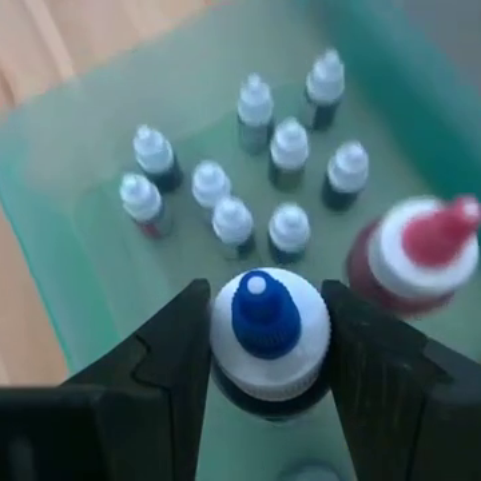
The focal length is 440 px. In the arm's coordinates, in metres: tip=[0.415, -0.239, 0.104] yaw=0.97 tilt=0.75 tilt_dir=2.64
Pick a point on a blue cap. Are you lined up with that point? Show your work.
Blue cap: at (265, 311)
Spot straight below the gripper: (261, 313)
Gap right in the picture ≈ 0.001 m
Gap up in the picture ≈ -0.007 m
Picture right, in the arm's axes = (cos(yaw), sin(yaw)) = (cos(0.97), sin(0.97)) = (0.565, 0.825)
Picture up, in the arm's axes = (-sin(yaw), cos(yaw)) = (-0.825, 0.565)
Move = gap right × picture right + gap up × picture up = 0.001 × (0.565, 0.825) + (-0.007) × (-0.825, 0.565) = (0.006, -0.003) m
Target = tip + move = (0.415, -0.239) + (0.006, -0.003) = (0.421, -0.242) m
Distance to move = √(0.006² + (-0.003)²) = 0.007 m
Lined up (within 0.02 m)? 0.007 < 0.02, so yes
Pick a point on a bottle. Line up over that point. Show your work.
Bottle: at (413, 255)
Spot straight below the gripper: (261, 313)
Gap right in the picture ≈ 0.042 m
Gap up in the picture ≈ 0.017 m
Picture right, in the arm's axes = (cos(yaw), sin(yaw)) = (cos(0.97), sin(0.97)) = (0.565, 0.825)
Picture up, in the arm's axes = (-sin(yaw), cos(yaw)) = (-0.825, 0.565)
Move = gap right × picture right + gap up × picture up = 0.042 × (0.565, 0.825) + 0.017 × (-0.825, 0.565) = (0.010, 0.044) m
Target = tip + move = (0.415, -0.239) + (0.010, 0.044) = (0.425, -0.195) m
Distance to move = √(0.010² + 0.044²) = 0.045 m
Lined up before moving (within 0.02 m)? 0.045 ≥ 0.02, so no
